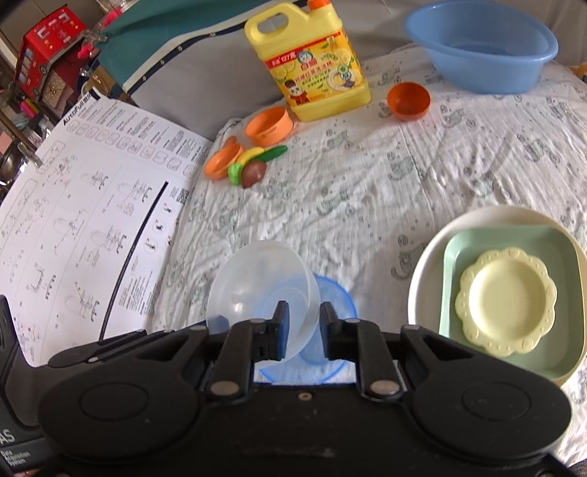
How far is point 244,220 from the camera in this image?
1.371 ft

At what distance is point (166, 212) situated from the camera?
559 mm

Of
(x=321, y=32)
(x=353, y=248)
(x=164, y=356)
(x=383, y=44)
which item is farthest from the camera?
(x=383, y=44)

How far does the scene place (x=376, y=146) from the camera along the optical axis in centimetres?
36.2

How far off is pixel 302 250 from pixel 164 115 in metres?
0.665

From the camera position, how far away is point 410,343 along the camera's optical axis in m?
0.078

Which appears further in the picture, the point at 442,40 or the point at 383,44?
the point at 383,44

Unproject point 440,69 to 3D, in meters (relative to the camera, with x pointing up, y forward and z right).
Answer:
(0.293, 0.352, 0.231)

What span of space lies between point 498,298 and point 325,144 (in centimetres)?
34.0

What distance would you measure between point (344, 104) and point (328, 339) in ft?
1.444

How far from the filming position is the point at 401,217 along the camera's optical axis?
292 mm

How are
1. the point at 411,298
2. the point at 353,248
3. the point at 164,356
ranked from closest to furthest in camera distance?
the point at 164,356, the point at 411,298, the point at 353,248

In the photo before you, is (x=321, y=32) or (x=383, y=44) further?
(x=383, y=44)

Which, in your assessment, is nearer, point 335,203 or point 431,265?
point 431,265

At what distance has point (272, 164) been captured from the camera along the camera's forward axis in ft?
1.505

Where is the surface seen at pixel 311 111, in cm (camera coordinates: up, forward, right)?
(23.8, 45.7, 1.4)

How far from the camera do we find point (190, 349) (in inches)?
2.93

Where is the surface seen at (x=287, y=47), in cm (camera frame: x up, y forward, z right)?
(30.8, 35.3, -2.7)

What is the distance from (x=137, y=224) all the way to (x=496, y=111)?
70.2 centimetres

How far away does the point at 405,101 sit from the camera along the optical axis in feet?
1.172

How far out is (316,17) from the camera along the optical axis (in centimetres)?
30.8

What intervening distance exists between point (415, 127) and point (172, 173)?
558mm

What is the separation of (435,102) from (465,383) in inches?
16.93
